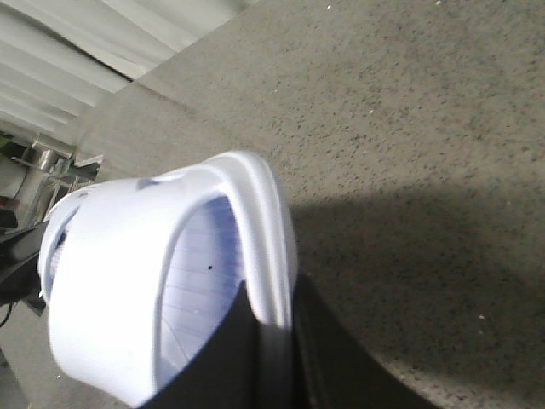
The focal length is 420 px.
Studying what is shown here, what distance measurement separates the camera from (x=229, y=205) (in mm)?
141

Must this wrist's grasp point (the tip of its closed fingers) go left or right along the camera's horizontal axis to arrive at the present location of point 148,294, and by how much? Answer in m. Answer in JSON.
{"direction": "left", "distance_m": 0.035}

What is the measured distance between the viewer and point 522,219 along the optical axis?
21.9 centimetres

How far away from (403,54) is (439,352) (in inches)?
8.74

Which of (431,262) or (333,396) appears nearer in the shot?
(333,396)

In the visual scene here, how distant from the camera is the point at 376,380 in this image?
0.220 feet

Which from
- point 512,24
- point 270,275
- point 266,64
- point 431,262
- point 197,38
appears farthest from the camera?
point 197,38

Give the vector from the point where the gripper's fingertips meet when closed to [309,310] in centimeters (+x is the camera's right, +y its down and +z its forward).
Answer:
(0.7, -0.6, -2.5)

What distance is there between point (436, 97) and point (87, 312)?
25.7 cm

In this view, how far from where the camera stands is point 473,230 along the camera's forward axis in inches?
9.28

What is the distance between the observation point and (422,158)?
0.279 metres

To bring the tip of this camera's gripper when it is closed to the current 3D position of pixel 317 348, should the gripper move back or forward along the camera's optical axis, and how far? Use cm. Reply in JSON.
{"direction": "back", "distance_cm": 4.0}

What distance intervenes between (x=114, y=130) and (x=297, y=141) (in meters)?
0.626

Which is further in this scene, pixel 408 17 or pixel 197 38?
pixel 197 38

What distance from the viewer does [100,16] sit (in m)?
0.704

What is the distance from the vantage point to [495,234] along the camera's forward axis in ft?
0.741

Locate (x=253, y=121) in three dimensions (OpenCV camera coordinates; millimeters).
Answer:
(-25, -83, 467)

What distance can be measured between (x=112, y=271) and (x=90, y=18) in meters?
0.724

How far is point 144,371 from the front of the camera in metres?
0.112

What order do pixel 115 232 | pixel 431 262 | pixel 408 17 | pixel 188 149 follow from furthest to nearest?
pixel 188 149, pixel 408 17, pixel 431 262, pixel 115 232

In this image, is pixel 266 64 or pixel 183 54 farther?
pixel 183 54

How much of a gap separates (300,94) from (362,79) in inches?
3.13

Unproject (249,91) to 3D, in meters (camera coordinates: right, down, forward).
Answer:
(-0.031, -0.125, 0.499)

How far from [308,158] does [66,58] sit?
76.1 centimetres

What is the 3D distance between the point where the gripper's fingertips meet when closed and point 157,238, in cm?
3.9

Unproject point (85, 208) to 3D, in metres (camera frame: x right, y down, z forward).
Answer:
(-0.063, 0.004, 0.139)

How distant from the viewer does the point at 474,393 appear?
0.204 m
